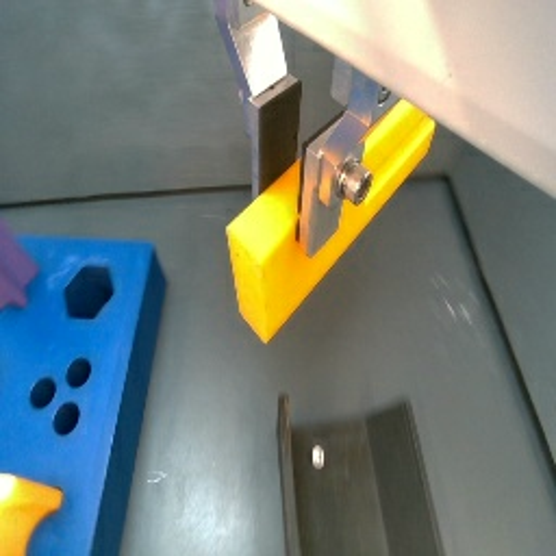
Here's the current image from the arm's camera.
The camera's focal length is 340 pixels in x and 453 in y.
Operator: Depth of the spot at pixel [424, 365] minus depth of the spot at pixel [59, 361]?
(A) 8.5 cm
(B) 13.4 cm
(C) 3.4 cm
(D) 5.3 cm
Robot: (D) 5.3 cm
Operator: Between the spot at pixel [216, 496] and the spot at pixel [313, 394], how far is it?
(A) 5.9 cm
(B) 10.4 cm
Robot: (B) 10.4 cm
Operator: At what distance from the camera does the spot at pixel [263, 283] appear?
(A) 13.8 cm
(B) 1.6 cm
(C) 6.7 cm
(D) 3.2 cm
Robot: (A) 13.8 cm
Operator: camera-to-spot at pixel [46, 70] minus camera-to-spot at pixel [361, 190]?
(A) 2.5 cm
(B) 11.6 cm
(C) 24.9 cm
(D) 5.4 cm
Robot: (C) 24.9 cm
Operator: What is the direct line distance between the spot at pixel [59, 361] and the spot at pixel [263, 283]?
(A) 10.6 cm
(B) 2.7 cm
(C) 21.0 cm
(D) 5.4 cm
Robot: (C) 21.0 cm
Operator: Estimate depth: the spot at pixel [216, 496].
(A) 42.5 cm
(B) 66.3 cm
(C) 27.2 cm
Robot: (C) 27.2 cm
